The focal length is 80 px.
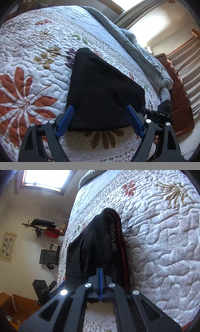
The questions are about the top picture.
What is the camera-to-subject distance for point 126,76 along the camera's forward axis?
27.5cm

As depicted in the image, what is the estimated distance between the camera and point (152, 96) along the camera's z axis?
61.7cm

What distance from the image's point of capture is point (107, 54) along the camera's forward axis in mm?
409

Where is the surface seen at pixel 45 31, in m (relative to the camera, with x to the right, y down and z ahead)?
(-0.200, -0.198, 0.177)

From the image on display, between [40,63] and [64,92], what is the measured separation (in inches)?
3.69

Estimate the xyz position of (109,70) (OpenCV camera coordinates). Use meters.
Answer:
(0.028, -0.044, 0.228)

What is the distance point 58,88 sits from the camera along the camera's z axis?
0.475 feet

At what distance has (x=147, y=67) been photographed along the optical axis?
2.550 feet

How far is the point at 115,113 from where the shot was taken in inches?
6.69

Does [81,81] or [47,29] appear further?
[47,29]

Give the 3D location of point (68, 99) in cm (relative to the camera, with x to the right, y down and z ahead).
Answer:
(-5.6, 2.6, 12.7)

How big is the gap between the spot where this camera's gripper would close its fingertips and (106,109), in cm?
3.8

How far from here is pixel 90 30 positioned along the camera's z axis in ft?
1.574

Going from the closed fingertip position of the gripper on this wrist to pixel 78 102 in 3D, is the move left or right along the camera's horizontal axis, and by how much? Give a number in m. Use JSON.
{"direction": "left", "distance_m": 0.038}

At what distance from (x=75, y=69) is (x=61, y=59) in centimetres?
6.3

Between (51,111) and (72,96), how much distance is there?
0.052 metres

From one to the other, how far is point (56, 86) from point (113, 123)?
0.146 meters

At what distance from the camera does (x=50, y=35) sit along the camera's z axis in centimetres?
18.5

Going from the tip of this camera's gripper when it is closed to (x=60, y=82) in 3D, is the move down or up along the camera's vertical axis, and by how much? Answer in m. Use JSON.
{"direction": "up", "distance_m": 0.040}

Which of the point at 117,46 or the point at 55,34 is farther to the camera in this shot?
the point at 117,46

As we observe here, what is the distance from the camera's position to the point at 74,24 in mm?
352

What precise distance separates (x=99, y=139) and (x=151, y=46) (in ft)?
8.384

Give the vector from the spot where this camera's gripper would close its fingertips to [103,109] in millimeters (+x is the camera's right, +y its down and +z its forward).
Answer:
(7, 17, 25)

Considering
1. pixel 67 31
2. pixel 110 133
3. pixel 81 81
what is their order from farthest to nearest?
pixel 67 31 → pixel 110 133 → pixel 81 81

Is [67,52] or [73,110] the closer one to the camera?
[73,110]

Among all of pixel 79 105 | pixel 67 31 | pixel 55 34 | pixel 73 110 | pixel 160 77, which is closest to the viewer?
pixel 73 110

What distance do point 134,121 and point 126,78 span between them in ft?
0.698
